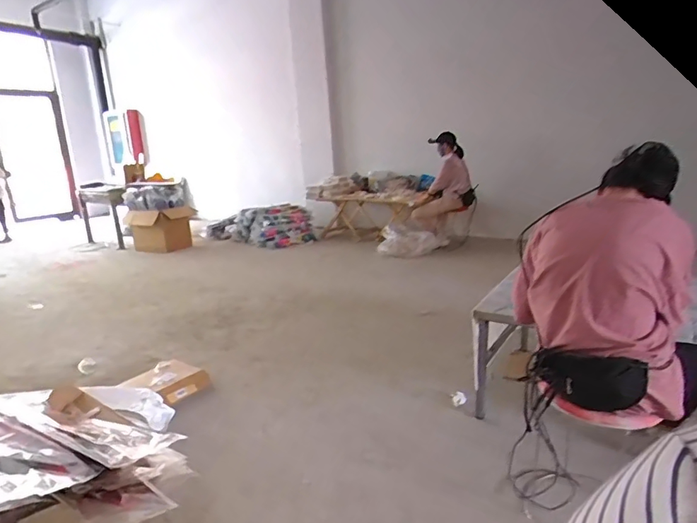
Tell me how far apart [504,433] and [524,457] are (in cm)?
18.6

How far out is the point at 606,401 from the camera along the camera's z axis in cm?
112.2

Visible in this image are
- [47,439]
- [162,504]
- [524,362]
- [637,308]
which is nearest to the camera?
[162,504]

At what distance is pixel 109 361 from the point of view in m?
2.51

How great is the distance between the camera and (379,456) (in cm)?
161.2

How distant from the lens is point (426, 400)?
1901mm

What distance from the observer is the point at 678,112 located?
3.300 ft

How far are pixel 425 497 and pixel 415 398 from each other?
1.689 ft

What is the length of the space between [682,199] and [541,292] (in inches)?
20.61

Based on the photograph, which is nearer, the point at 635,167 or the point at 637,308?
the point at 637,308

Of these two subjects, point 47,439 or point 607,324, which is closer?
point 47,439

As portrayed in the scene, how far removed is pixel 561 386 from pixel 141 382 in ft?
5.83

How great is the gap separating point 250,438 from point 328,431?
0.32 metres

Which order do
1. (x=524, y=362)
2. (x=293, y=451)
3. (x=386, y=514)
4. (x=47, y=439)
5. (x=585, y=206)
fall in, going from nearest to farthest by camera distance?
1. (x=47, y=439)
2. (x=585, y=206)
3. (x=386, y=514)
4. (x=293, y=451)
5. (x=524, y=362)

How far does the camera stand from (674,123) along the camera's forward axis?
104.4 cm

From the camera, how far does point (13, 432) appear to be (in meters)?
0.97

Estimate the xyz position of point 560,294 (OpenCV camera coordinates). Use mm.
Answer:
(519, 81, 1131)

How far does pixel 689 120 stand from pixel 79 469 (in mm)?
1463

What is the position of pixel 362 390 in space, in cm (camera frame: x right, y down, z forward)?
(5.9, 55.0, 196.7)

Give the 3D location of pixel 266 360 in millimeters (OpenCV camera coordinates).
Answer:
(-428, 520, 2417)

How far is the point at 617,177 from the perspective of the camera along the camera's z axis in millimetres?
1303

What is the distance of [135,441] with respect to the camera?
3.094ft

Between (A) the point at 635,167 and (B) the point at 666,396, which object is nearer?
(B) the point at 666,396
